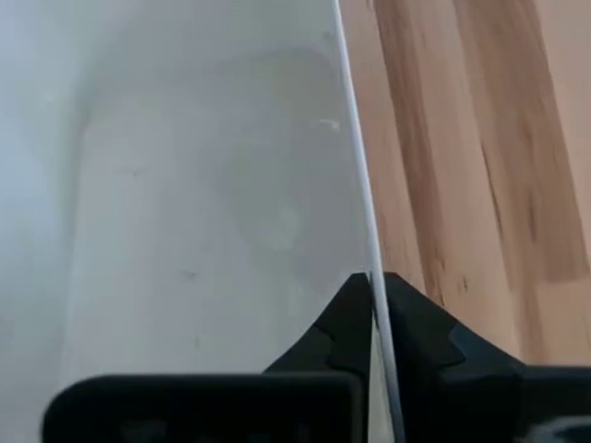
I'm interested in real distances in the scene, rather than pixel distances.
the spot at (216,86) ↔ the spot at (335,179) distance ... 9 cm
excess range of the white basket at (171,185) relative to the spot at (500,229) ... 4 cm
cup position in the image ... not in this picture
